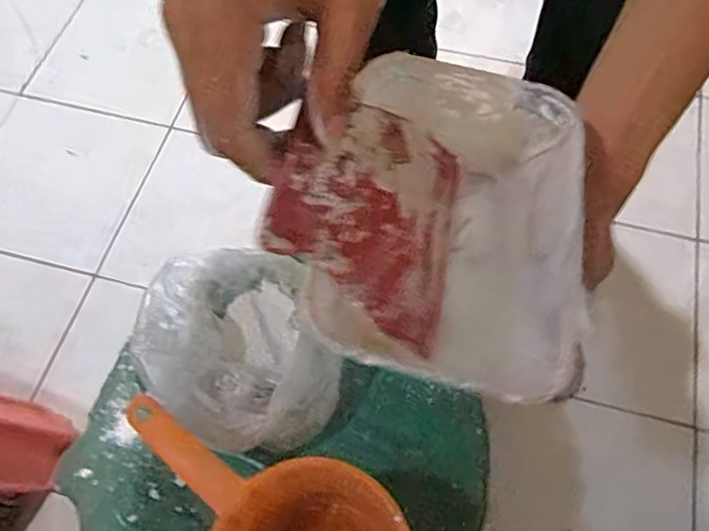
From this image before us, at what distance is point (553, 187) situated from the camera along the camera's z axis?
0.961ft

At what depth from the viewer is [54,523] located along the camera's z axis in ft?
2.35

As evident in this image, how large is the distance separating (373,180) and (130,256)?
714 mm

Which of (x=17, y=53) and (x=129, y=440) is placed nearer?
(x=129, y=440)

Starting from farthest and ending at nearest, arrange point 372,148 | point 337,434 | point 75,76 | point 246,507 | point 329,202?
point 75,76, point 337,434, point 246,507, point 372,148, point 329,202

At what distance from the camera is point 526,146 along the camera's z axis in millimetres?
322

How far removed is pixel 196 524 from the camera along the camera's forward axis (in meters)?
0.50

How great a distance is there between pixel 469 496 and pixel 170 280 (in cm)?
33.4

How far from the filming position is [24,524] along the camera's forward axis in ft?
2.30

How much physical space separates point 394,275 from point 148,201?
0.75 m

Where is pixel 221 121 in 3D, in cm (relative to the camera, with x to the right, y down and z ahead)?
(-5.0, -5.4, 21.5)

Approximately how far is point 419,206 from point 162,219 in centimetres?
71.1

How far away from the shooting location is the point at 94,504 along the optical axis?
496mm

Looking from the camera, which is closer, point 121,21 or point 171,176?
point 171,176

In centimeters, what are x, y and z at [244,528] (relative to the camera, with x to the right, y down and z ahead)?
(-7.6, 18.1, 39.7)

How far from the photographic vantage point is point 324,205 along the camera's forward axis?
249mm

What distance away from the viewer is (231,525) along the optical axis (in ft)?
1.30

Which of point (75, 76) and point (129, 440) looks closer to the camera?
point (129, 440)

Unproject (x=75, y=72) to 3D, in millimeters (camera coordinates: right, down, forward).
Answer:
(-494, -341, 1018)

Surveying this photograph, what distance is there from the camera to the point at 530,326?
10.28 inches

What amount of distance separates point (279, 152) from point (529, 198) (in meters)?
0.15

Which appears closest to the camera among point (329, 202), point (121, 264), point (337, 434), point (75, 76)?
point (329, 202)

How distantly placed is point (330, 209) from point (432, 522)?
0.35 m
